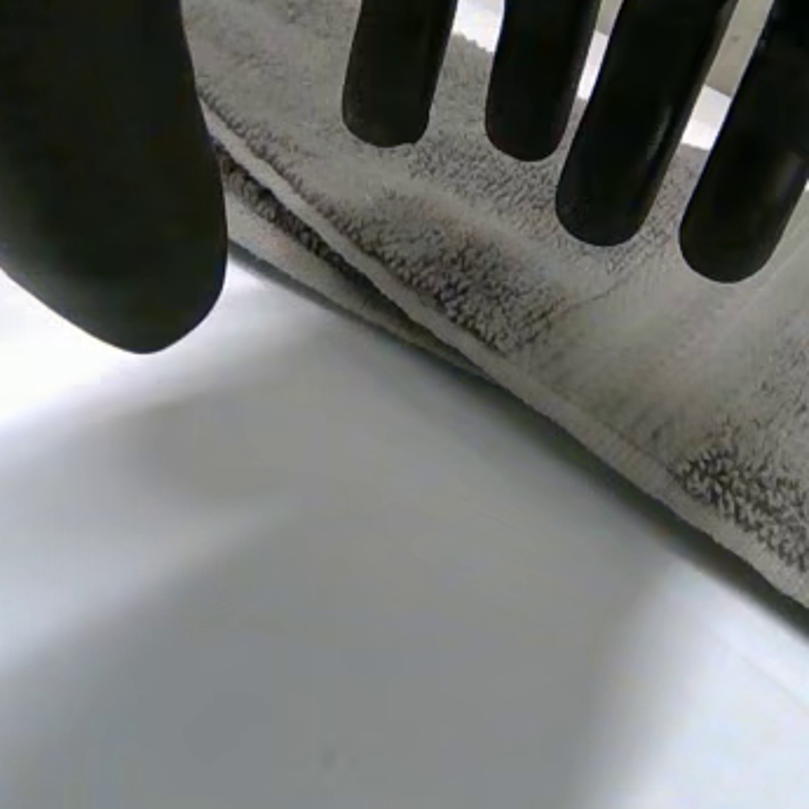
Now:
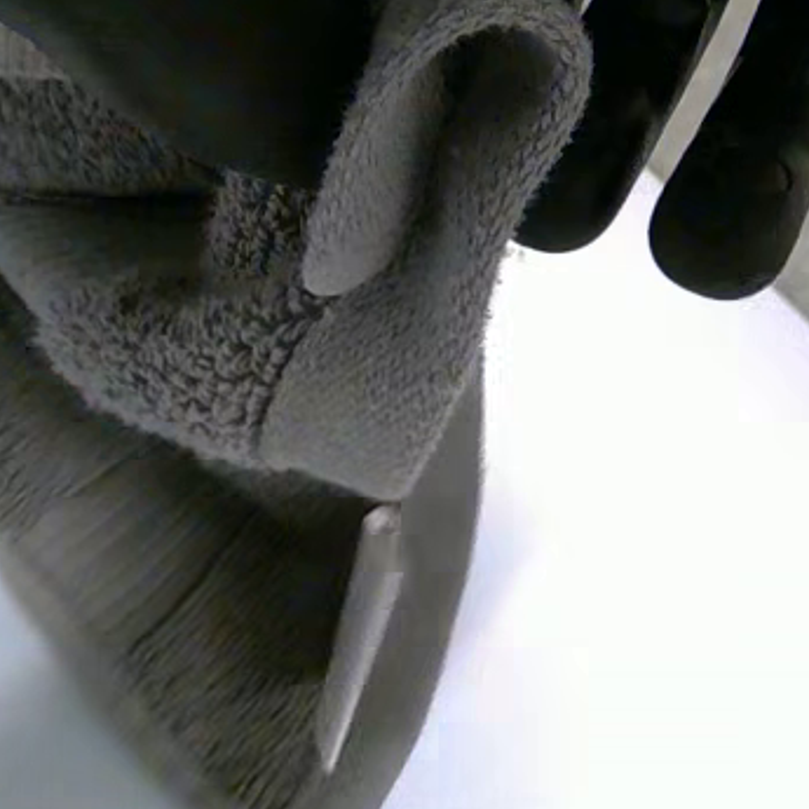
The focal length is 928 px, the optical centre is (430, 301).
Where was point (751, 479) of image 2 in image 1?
out of view
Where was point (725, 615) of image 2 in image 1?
out of view
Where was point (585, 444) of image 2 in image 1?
out of view
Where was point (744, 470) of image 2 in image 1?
out of view
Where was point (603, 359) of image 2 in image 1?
out of view
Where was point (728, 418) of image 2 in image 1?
out of view
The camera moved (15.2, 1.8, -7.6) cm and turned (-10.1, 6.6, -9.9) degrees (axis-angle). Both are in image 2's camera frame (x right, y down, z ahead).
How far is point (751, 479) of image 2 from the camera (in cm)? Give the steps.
Same point in image 1: out of view, so can't triangulate
Depth by eye ≈ 42.5 cm
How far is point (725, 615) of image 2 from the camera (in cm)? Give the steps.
Same point in image 1: out of view, so can't triangulate
Depth by eye ≈ 33.8 cm
